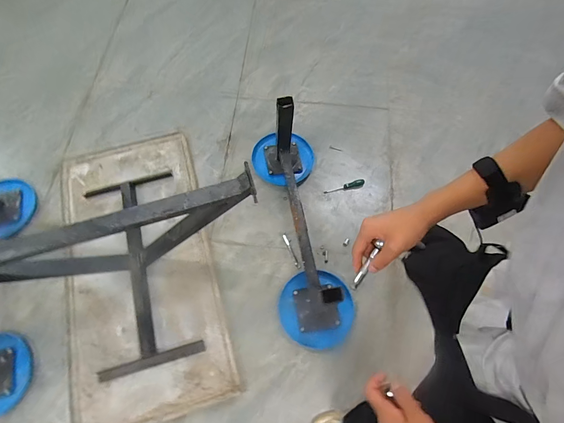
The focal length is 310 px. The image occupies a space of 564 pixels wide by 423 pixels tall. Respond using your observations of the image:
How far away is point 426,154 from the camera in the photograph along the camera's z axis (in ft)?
4.896

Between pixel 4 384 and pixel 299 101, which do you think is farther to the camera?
pixel 299 101

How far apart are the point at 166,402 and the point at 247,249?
0.625 meters

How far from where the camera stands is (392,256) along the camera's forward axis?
1.411ft

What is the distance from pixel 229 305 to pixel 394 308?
0.666 metres

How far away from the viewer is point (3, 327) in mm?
1199

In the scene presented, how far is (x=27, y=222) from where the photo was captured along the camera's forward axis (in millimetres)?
1368

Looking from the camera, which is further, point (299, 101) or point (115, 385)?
point (299, 101)

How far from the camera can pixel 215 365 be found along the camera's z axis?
1147 mm

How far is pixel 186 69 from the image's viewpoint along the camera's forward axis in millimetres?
1678

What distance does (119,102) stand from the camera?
164.8 cm

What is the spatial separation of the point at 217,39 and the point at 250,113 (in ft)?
1.687

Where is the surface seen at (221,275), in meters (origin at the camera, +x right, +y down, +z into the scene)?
(-0.250, 0.263, 1.276)

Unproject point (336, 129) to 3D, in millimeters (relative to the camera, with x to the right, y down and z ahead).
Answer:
(273, -410, 1538)

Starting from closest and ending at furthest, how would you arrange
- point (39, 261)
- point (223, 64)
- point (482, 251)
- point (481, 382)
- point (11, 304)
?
point (481, 382) < point (482, 251) < point (39, 261) < point (11, 304) < point (223, 64)

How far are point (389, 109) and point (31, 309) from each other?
1.833 meters

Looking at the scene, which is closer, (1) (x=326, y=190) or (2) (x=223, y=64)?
(1) (x=326, y=190)

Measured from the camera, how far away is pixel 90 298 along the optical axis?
125.0cm

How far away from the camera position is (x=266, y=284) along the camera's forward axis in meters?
1.287

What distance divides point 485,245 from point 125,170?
1.453 m

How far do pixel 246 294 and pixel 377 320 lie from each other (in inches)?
21.07

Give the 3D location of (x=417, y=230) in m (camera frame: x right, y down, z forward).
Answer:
(0.181, 0.026, 0.412)

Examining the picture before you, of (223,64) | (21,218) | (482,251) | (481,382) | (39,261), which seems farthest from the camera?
(223,64)
